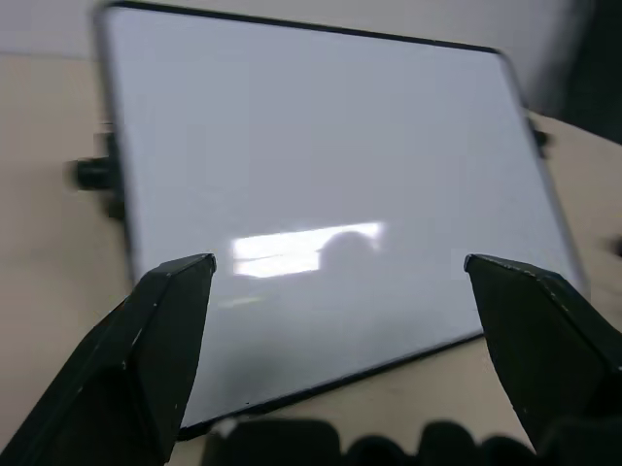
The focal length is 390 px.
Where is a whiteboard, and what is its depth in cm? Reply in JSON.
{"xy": [340, 162], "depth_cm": 20.7}
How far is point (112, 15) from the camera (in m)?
0.181
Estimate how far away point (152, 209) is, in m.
0.166
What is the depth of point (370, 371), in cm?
17.8
